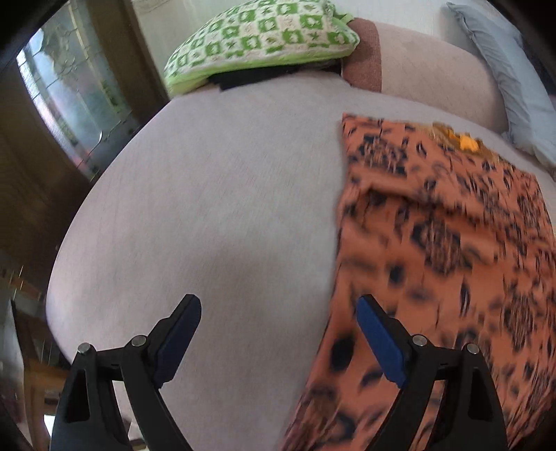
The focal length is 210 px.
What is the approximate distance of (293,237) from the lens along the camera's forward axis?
21.4 centimetres

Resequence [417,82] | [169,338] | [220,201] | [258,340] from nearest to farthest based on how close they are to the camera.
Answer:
[169,338] → [258,340] → [220,201] → [417,82]

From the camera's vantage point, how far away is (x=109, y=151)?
0.619m

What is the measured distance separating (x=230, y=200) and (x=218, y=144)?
0.467ft

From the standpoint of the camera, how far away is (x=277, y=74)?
0.439 metres

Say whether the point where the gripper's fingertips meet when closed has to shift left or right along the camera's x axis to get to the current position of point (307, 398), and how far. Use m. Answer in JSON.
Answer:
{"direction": "right", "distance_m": 0.023}

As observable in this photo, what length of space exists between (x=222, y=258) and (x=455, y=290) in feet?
0.780

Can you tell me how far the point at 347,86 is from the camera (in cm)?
42.8

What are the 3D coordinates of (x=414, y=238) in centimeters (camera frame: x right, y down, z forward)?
(13.8, 0.1, 18.2)

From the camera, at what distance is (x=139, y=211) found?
10.77 inches

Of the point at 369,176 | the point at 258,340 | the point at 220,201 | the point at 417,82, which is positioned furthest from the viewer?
the point at 417,82

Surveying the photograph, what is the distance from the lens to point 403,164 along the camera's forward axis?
219 millimetres

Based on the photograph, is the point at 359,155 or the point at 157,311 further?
the point at 359,155

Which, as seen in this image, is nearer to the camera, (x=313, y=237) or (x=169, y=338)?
(x=169, y=338)

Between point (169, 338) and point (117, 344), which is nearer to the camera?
point (169, 338)

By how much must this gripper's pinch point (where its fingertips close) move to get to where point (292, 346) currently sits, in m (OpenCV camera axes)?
(0.013, 0.054, 0.028)

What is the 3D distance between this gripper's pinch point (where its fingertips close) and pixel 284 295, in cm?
5.6

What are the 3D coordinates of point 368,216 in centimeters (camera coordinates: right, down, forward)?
(9.2, -2.1, 20.0)

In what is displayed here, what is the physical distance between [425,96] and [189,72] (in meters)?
0.634

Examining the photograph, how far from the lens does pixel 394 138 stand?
0.808 ft

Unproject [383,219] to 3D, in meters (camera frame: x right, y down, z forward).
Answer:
(0.108, -0.019, 0.199)

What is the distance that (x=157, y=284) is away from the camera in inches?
8.13

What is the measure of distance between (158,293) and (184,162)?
221 millimetres

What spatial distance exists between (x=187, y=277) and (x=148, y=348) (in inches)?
5.80

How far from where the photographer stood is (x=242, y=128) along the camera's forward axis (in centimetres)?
34.6

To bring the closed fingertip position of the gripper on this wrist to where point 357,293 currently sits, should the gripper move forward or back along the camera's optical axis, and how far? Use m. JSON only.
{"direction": "forward", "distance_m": 0.028}

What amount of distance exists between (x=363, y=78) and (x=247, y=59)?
30.5 centimetres
